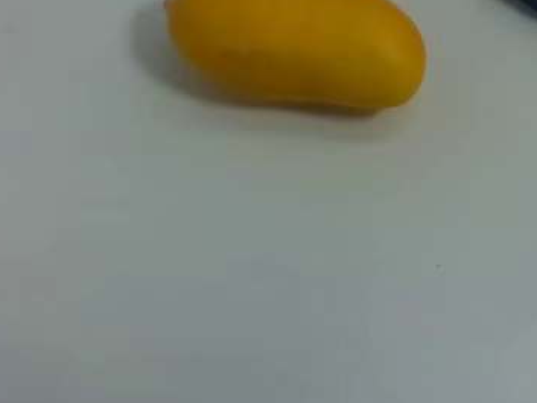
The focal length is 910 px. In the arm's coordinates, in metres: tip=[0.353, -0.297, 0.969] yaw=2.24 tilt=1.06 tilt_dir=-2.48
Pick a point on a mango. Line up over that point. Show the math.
Mango: at (295, 35)
Spot straight below the gripper: below the picture
Offset right in the picture ≈ -0.010 m
Offset up in the picture ≈ 0.149 m
Picture right, in the arm's axes = (cos(yaw), sin(yaw)) = (cos(2.24), sin(2.24)) = (-0.620, 0.784)
Picture up, in the arm's axes = (-sin(yaw), cos(yaw)) = (-0.784, -0.620)
Move = offset right × picture right + offset up × picture up = -0.010 × (-0.620, 0.784) + 0.149 × (-0.784, -0.620) = (-0.111, -0.100) m
Target = tip + move = (0.353, -0.297) + (-0.111, -0.100) = (0.242, -0.397) m
Distance to move = √((-0.111)² + (-0.100)²) = 0.149 m
Lined up to begin with (within 0.02 m)? 0.149 ≥ 0.02, so no
